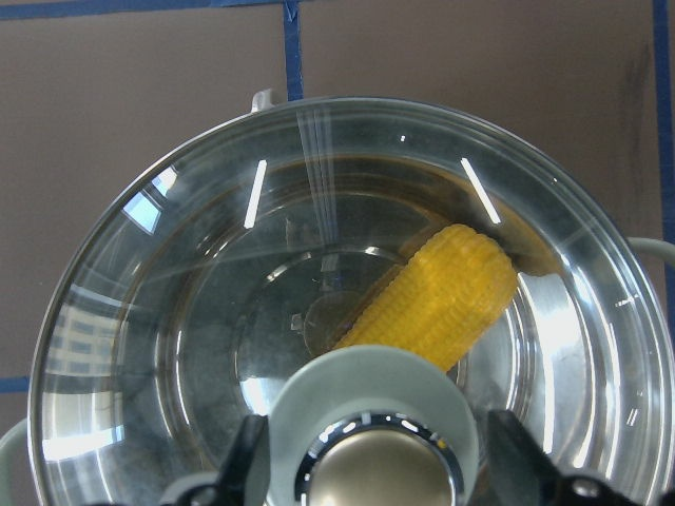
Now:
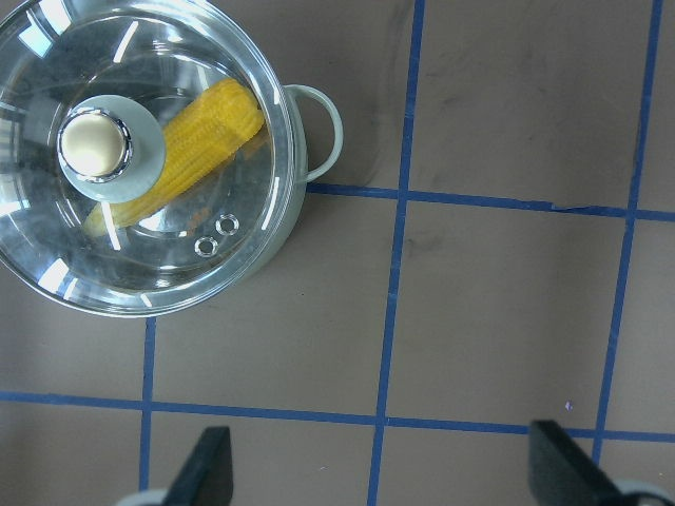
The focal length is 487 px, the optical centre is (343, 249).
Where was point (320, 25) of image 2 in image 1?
[522, 108]
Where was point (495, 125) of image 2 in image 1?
out of view
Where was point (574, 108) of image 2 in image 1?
out of view
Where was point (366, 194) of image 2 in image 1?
hidden
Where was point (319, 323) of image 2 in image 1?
out of view
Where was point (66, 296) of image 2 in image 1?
out of view
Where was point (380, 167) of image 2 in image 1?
hidden
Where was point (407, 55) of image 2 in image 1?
[654, 132]
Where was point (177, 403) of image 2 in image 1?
out of view
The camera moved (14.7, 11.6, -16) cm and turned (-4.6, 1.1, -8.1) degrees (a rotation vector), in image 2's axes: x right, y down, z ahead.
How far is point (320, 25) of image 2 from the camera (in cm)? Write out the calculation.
Same point in image 1: (522, 108)
Lens distortion: small
Without the rotation = (522, 108) rotated by (4.6, -1.1, 8.1) degrees = (537, 93)
Disparity in x = 537 − 320 = 217 px
Pixels from centre = 537 − 343 = 194 px
Depth = (focal length × move right − pixels from centre × move ahead) / disparity = (487 × 14.7 − 194 × (-16)) / 217 = (7158.9 − (-3104)) / 217 = 10262.9 / 217 = 47.3 cm
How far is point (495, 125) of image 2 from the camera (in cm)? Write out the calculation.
Same point in image 1: out of view, so can't triangulate
Depth ≈ 48.7 cm
